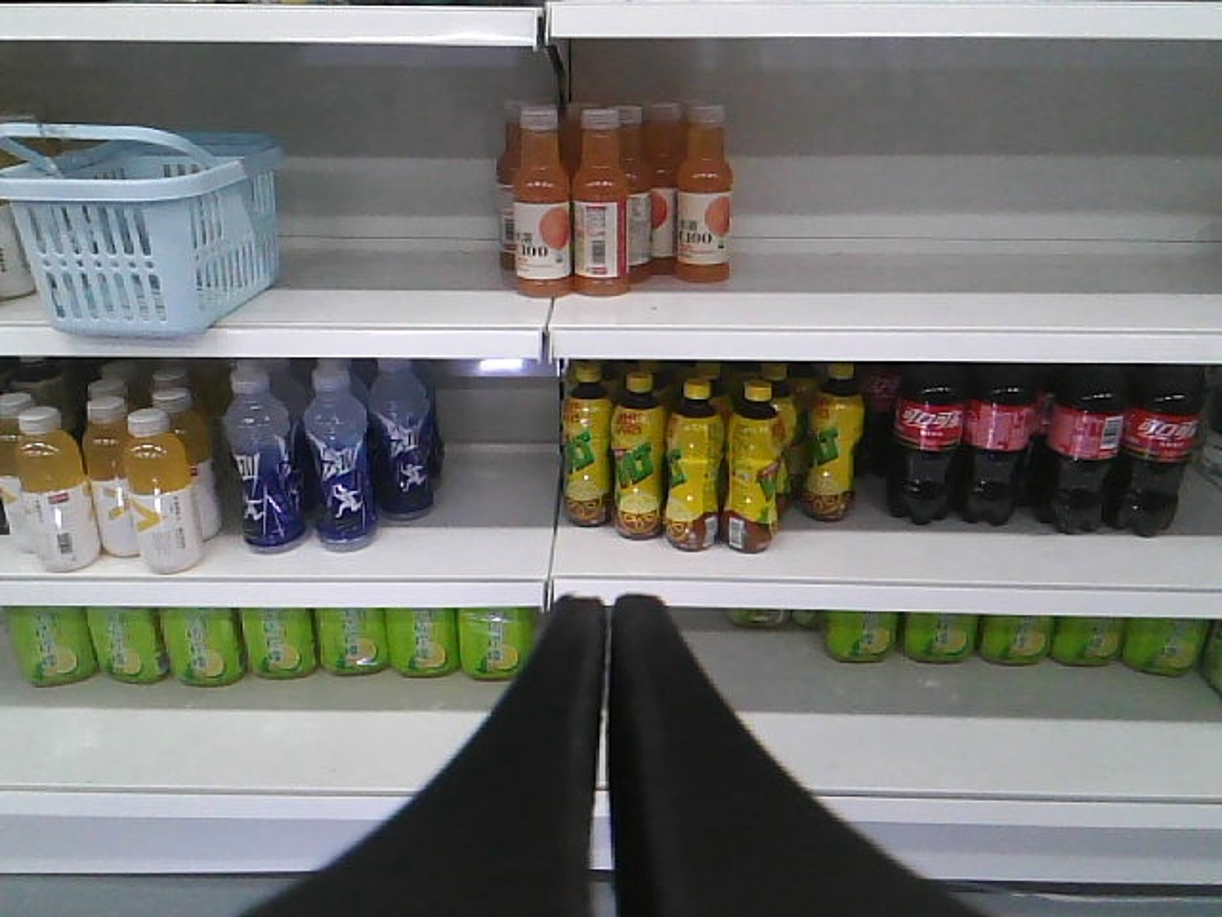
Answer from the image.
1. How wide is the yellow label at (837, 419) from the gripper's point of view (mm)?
55 mm
